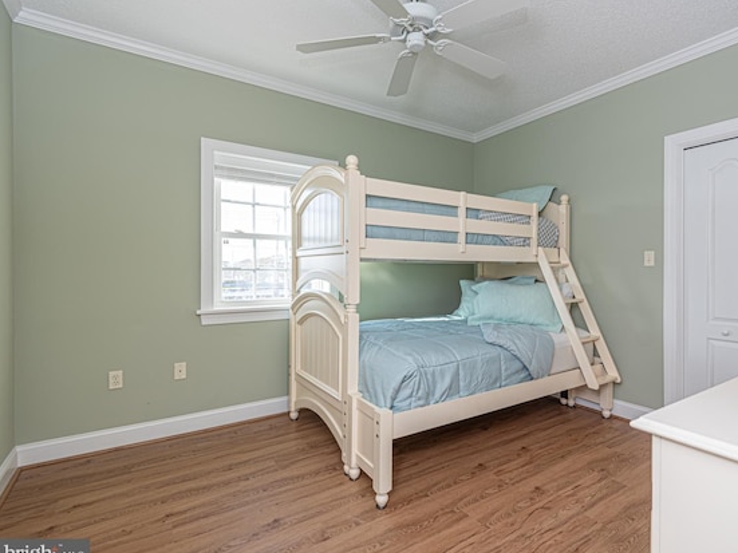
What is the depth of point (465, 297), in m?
3.373
